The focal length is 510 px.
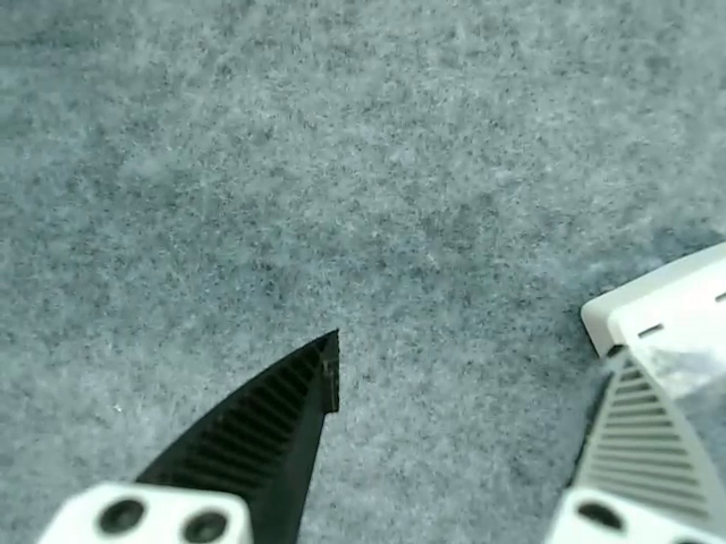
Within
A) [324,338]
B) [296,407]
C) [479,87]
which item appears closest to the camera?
[296,407]

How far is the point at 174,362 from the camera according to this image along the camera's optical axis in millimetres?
161

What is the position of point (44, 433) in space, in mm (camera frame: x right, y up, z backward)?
(-103, -52, -167)

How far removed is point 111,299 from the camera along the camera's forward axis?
0.531ft

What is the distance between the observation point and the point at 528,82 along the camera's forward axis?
149 millimetres

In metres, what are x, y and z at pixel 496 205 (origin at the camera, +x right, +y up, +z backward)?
(0.040, 0.020, -0.152)

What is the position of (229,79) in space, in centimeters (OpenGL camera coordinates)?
(-4.0, 5.8, -15.5)

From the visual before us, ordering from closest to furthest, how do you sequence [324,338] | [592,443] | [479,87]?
1. [592,443]
2. [324,338]
3. [479,87]

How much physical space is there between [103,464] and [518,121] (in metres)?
0.167

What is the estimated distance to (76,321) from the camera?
6.43 inches

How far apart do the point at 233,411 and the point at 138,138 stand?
0.328ft

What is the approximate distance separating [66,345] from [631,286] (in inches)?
6.79

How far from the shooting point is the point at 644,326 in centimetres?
13.4

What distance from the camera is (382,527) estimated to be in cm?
16.2

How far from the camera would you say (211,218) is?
0.157 meters

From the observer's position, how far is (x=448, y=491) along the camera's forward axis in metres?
0.160

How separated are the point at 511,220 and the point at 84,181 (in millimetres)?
131

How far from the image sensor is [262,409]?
3.98 inches

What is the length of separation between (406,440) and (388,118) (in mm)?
98

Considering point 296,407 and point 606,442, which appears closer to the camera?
point 606,442

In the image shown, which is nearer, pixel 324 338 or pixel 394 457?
pixel 324 338

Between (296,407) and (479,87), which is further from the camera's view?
(479,87)
